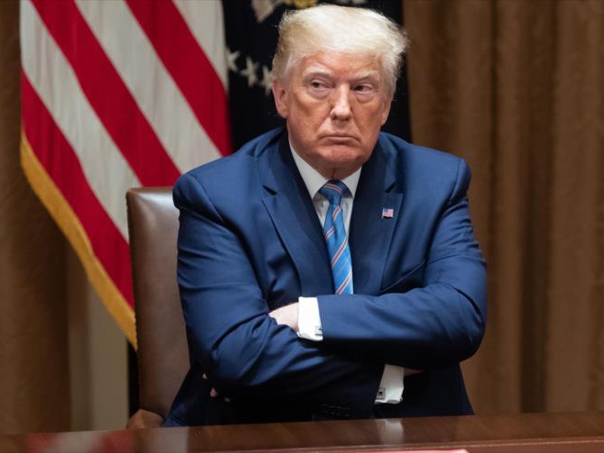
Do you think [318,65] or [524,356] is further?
[524,356]

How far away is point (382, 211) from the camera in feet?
15.8

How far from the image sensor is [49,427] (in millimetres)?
7263

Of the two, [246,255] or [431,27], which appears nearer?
[246,255]

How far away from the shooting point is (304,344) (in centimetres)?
428

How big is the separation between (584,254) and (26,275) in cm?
208

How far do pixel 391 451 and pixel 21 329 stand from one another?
4020 millimetres

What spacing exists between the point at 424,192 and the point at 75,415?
331cm

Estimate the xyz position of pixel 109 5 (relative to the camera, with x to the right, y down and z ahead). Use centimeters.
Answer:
(-63, -72, 640)

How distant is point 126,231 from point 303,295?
1933 mm

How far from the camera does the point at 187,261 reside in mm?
4648

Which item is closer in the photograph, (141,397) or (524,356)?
(141,397)

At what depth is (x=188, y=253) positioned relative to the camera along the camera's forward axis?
183 inches

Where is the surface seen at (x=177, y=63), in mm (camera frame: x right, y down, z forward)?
(-414, -539, 6518)

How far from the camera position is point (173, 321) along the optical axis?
16.4ft

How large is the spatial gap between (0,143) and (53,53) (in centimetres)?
64

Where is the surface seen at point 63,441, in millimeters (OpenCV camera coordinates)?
(-408, 368, 3368)

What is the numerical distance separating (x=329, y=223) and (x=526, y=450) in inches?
65.1

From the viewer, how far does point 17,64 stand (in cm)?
690

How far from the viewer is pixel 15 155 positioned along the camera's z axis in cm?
693

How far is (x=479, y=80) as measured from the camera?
712 cm
